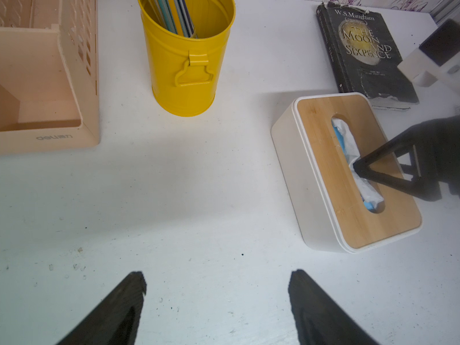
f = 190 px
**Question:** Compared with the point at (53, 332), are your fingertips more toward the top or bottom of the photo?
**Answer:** The fingertips are closer to the top edge than the point at (53, 332).

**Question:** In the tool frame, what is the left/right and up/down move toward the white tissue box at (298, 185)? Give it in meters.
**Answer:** To line the gripper up with the white tissue box at (298, 185) in its own frame, it should move 0.103 meters to the right and 0.041 meters down.

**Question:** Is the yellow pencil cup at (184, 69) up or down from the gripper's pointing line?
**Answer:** For pointing at the yellow pencil cup at (184, 69), the required vertical shift in the end effector's frame is up.

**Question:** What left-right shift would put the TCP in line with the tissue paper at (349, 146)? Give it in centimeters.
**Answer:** 16.0 centimeters to the right, roughly.

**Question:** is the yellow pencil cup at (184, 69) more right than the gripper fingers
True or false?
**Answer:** False.

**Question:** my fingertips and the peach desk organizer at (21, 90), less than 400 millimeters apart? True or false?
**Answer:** True.

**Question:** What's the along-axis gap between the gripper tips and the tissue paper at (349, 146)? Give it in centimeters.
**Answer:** Still 16.0 centimeters.

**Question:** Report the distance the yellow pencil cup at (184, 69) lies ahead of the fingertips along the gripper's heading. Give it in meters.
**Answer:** Estimated 0.148 meters.

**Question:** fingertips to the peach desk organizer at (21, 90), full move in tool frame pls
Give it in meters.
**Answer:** Move 0.215 meters to the left, 0.066 meters up and 0.162 meters forward.

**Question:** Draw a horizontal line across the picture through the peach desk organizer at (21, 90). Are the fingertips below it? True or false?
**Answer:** True.

